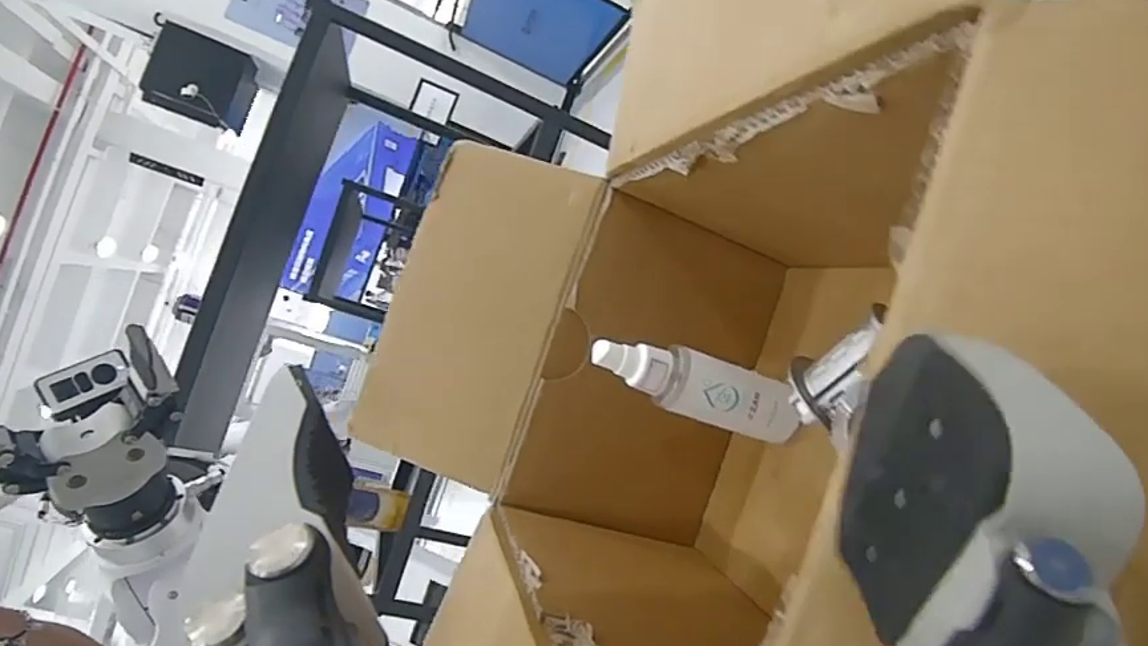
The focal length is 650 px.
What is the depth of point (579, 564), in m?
0.37
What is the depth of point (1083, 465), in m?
0.07
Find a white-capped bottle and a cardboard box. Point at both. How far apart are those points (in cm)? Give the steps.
White-capped bottle: at (684, 382), depth ≈ 36.5 cm
Cardboard box: at (815, 95), depth ≈ 21.6 cm
Offset across the image ≈ 12.0 cm
Depth offset = 36.5 − 21.6 = 14.9 cm
Straight-line distance = √(offset across the image² + depth offset²) = √(12.0² + 14.9²) = 19.1 cm
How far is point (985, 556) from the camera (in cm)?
6.9
